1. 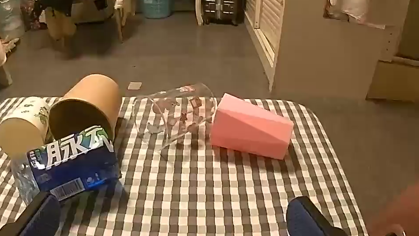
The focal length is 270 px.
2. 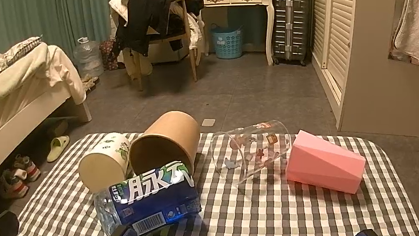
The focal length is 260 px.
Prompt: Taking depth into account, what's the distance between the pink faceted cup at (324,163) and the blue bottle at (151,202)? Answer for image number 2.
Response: Estimated: 206 millimetres.

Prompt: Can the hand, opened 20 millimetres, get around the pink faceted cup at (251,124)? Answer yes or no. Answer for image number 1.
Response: No.

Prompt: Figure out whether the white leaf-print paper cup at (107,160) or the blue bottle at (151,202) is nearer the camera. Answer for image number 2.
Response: Pretty sure it's the blue bottle.

